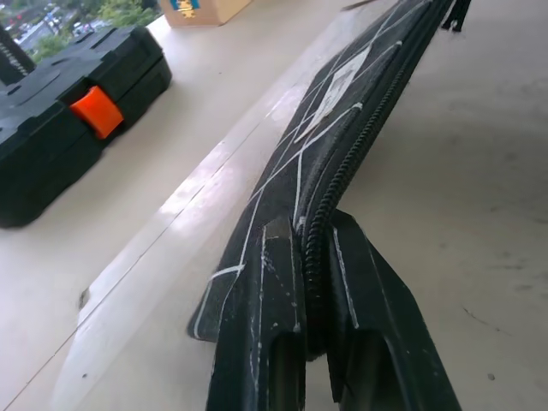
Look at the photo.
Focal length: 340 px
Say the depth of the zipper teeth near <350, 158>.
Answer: 0.080 m
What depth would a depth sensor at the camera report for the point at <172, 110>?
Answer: 0.327 m
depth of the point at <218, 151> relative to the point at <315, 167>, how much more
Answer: 0.172 m
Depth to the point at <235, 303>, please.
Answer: 0.064 m
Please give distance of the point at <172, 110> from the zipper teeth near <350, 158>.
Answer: 0.286 m
